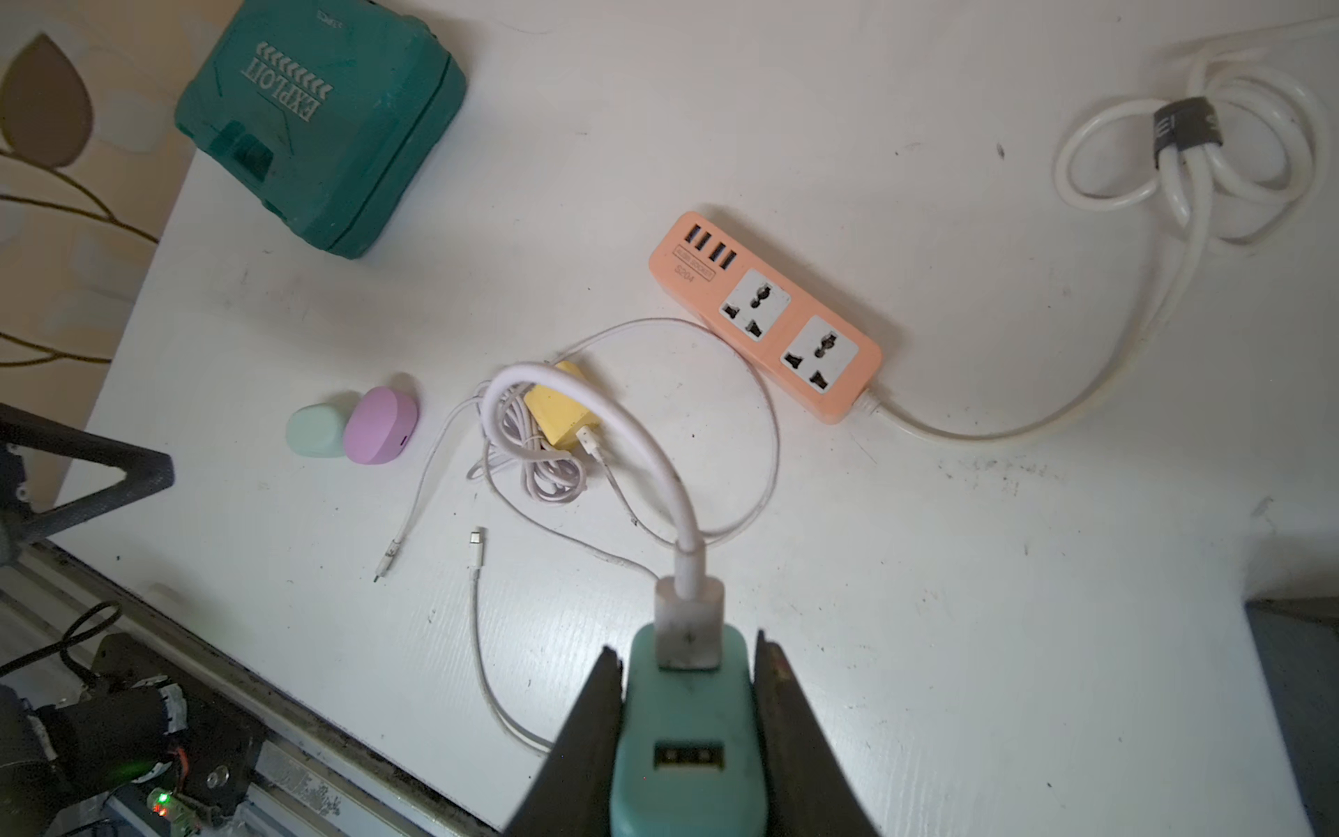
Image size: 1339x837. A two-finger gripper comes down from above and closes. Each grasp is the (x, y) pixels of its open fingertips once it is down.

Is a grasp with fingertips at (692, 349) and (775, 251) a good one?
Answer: Yes

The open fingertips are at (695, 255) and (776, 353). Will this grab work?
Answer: No

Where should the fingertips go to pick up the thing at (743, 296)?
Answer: [[724, 365], [794, 276]]

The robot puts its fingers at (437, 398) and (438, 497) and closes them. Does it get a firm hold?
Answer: No

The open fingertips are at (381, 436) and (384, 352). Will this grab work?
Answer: No

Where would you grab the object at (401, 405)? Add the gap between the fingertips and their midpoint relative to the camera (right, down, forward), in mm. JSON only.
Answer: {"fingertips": [[345, 463], [351, 400]], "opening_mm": 49, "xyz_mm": [-274, 16, 385]}

